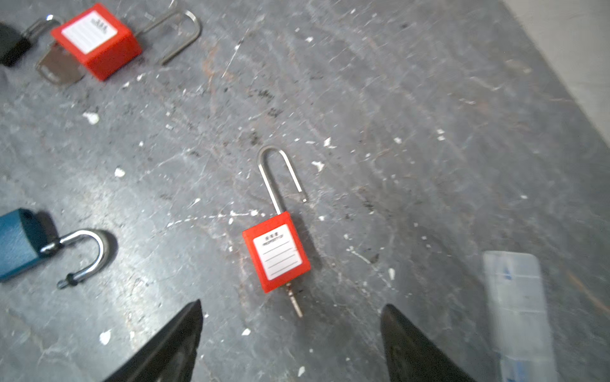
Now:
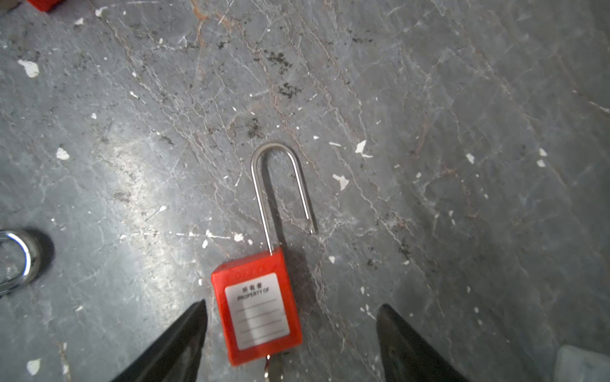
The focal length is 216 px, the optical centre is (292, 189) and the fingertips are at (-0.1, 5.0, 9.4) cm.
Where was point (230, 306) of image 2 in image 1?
[258, 250]
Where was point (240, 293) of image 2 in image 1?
[264, 241]
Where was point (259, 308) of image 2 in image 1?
[278, 249]
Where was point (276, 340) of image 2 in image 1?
[293, 269]
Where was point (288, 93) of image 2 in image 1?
[274, 114]
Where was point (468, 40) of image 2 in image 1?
[381, 71]
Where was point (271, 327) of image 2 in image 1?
[288, 261]
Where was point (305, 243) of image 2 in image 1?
[301, 210]
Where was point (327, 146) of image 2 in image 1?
[305, 144]
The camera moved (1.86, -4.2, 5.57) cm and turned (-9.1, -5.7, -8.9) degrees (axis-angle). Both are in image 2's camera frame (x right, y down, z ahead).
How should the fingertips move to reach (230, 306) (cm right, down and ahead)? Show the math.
Match in image 1: (258, 250)
Lens distortion: small
With the camera's turn undone = (258, 250) rotated by (9.1, 5.7, 8.9) degrees = (274, 210)
Parallax in y = 210 - 306 = -96 px
Pixels from centre = 210 - 189 = 21 px
Depth = (focal length × move down - pixels from centre × move ahead) / parallax = (216 × (-4.2) - 21 × 5.57) / (-96) = (-907.2 - 116.97) / (-96) = -1024.17 / (-96) = 10.7 cm
Right of the camera ≈ -3.0 cm
Down from the camera ≈ 5.3 cm
Offset = (right, down, depth) - fingertips = (-3.0, 5.3, 10.7) - (-0.1, 5.0, 9.4) = (-2.9, 0.3, 1.3) cm
Would the fingertips close on that exact spot? maybe
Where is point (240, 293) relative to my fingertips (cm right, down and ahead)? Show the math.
Match in image 1: (264, 241)
Lens distortion: small
With the camera's turn undone = (264, 241) rotated by (9.1, 5.7, 8.9) degrees = (281, 202)
Parallax in y = 202 - 293 = -91 px
Pixels from centre = 202 - 189 = 13 px
Depth = (focal length × move down - pixels from centre × move ahead) / parallax = (216 × (-4.2) - 13 × 5.57) / (-91) = (-907.2 - 72.41) / (-91) = -979.61 / (-91) = 10.8 cm
Right of the camera ≈ -2.6 cm
Down from the camera ≈ 4.9 cm
Offset = (right, down, depth) - fingertips = (-2.6, 4.9, 10.8) - (-0.1, 5.0, 9.4) = (-2.5, -0.1, 1.4) cm
Would the fingertips close on that exact spot? maybe
